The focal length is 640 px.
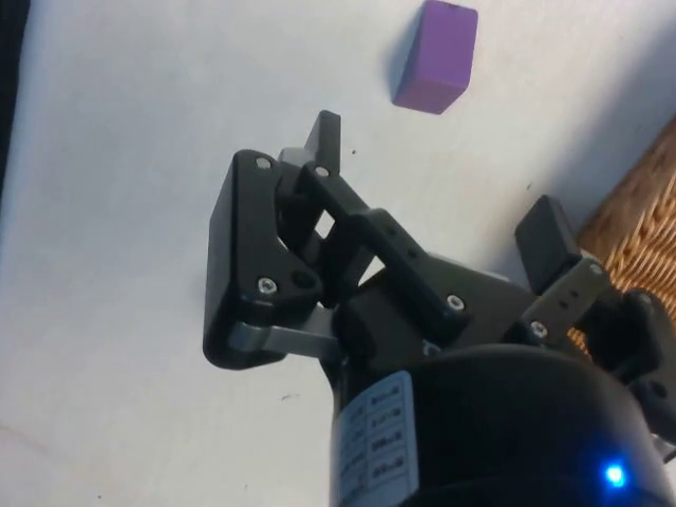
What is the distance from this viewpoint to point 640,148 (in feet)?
1.283

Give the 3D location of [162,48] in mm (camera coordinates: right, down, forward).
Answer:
(-94, -114, 341)

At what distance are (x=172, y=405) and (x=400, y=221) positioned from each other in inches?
9.61

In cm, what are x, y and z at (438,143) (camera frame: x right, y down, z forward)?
(5.9, -7.2, 38.3)

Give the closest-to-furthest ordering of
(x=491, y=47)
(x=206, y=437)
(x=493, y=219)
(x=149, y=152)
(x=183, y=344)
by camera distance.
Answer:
(x=491, y=47) → (x=149, y=152) → (x=493, y=219) → (x=183, y=344) → (x=206, y=437)

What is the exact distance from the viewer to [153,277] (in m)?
0.435

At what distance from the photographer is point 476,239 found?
1.404 ft

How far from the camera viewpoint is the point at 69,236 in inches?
16.21

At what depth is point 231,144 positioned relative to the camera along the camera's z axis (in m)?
0.377

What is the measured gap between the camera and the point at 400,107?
36.7cm

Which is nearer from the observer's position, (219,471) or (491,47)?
(491,47)

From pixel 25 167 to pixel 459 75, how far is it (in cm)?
25.5

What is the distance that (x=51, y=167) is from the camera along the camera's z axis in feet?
1.251

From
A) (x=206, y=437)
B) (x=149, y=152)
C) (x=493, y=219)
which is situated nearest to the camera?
(x=149, y=152)

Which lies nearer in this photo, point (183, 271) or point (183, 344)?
point (183, 271)

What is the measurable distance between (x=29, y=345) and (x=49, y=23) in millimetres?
240

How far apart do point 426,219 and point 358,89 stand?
0.099 meters

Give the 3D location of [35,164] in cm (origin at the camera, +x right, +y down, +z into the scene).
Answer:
(-17.9, -5.9, 38.0)

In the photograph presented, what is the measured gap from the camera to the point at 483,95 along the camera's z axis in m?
0.366

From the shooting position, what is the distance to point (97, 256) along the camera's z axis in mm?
422

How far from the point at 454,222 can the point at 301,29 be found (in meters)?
0.157

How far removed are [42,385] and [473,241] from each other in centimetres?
34.0

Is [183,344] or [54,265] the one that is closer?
[54,265]
